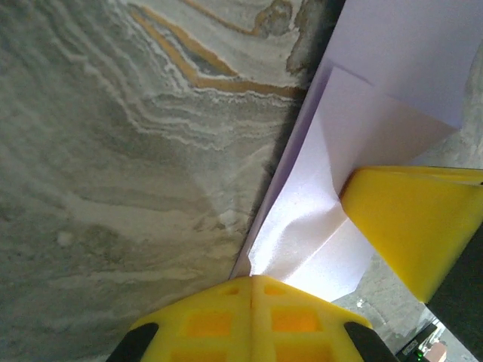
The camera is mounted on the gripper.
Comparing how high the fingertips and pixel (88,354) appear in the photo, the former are higher.
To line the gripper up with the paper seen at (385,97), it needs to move 44 mm to the right.
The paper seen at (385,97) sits 95 mm from the camera.
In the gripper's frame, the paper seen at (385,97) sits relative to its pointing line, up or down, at 55 mm up.
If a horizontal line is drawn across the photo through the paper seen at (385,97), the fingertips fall below it.
